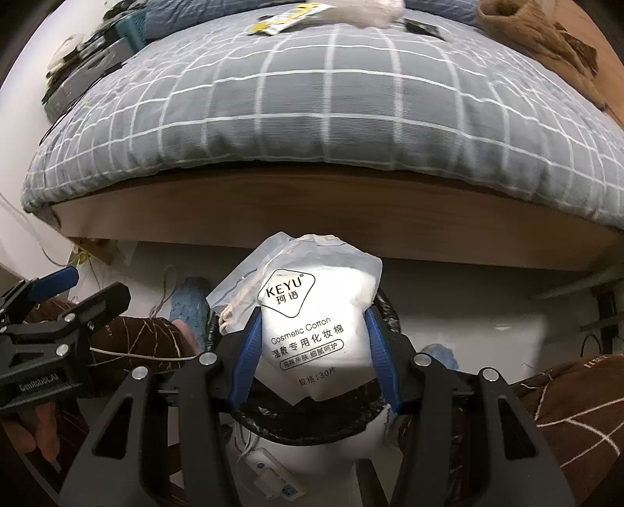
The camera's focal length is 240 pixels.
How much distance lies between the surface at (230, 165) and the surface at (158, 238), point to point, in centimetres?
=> approx 27.8 cm
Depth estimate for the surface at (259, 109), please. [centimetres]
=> It's 14.7 cm away.
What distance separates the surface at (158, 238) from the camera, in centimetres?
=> The depth is 38.2 cm.
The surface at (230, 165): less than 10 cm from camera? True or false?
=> False.
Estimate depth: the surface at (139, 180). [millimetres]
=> The surface at (139, 180) sits about 229 mm away.
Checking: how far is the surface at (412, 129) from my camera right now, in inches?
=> 5.5 in or so.
